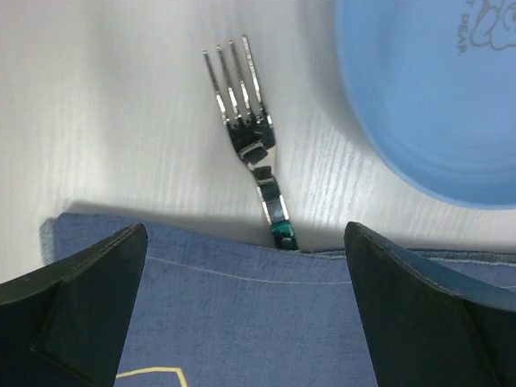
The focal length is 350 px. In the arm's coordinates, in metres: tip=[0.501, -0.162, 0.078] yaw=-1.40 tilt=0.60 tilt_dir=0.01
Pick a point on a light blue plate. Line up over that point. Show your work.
Light blue plate: at (430, 41)
Spot straight below the gripper: (235, 196)
Error right in the image ≈ 0.100 m
Error up in the image ≈ 0.081 m
Image right, in the arm's axes = (cos(yaw), sin(yaw)) = (cos(-1.40), sin(-1.40)) = (0.170, -0.985)
Image up, in the arm's axes = (-sin(yaw), cos(yaw)) = (0.985, 0.170)
Move = error right × image right + error up × image up = 0.100 × (0.170, -0.985) + 0.081 × (0.985, 0.170) = (0.097, -0.085) m
New position = tip + move = (0.501, -0.162) + (0.097, -0.085) = (0.598, -0.247) m
Distance to move = √(0.097² + (-0.085)²) = 0.129 m
Lined up to begin with (within 0.02 m)? 0.129 ≥ 0.02, so no
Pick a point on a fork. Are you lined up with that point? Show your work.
Fork: at (250, 130)
Spot straight below the gripper: (235, 196)
Error right in the image ≈ 0.008 m
Error up in the image ≈ 0.037 m
Image right, in the arm's axes = (cos(yaw), sin(yaw)) = (cos(-1.40), sin(-1.40)) = (0.170, -0.985)
Image up, in the arm's axes = (-sin(yaw), cos(yaw)) = (0.985, 0.170)
Move = error right × image right + error up × image up = 0.008 × (0.170, -0.985) + 0.037 × (0.985, 0.170) = (0.038, -0.002) m
New position = tip + move = (0.501, -0.162) + (0.038, -0.002) = (0.539, -0.164) m
Distance to move = √(0.038² + (-0.002)²) = 0.038 m
Lined up (within 0.02 m)? 0.038 ≥ 0.02, so no
